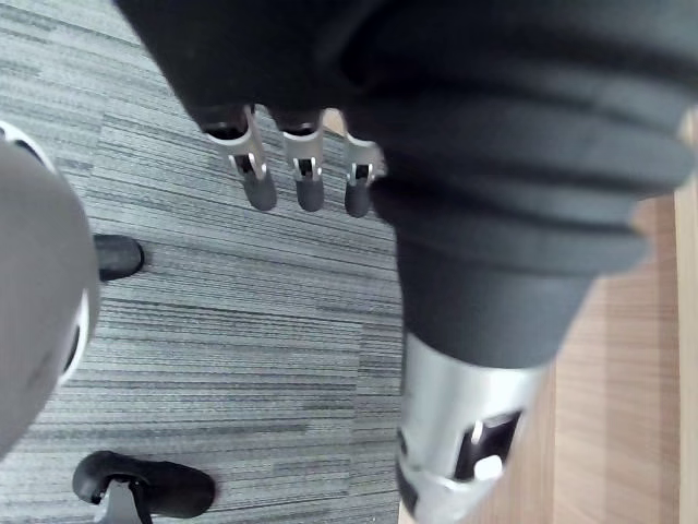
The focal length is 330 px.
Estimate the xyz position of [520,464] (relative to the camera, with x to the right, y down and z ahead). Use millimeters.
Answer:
(334, 396, 679)

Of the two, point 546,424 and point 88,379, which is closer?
point 88,379

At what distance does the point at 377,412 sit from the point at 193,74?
2.198ft

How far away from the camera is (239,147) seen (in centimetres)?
11.9

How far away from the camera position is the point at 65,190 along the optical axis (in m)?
0.19

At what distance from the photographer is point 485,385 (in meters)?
0.07

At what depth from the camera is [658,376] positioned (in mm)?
498

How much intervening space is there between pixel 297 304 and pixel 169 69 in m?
0.56

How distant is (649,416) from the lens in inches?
19.95

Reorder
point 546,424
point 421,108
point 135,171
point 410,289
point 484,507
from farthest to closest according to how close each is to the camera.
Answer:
1. point 546,424
2. point 484,507
3. point 135,171
4. point 410,289
5. point 421,108

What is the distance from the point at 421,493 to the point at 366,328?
1.835 ft

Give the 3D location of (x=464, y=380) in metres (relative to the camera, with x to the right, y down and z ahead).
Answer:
(0.022, 0.022, 0.067)

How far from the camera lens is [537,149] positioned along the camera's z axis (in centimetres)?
4.2

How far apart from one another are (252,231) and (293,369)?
0.25 metres

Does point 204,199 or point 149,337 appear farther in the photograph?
point 204,199

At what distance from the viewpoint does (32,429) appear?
439 millimetres

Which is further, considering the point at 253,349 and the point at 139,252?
the point at 253,349

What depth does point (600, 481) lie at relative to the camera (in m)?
0.58

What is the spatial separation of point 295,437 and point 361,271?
32.3cm

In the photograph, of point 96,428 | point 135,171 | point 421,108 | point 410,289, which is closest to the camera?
point 421,108

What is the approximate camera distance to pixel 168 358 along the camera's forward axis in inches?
20.19

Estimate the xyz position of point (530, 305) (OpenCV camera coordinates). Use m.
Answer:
(0.028, 0.006, 0.055)

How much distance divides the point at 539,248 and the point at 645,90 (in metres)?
0.02
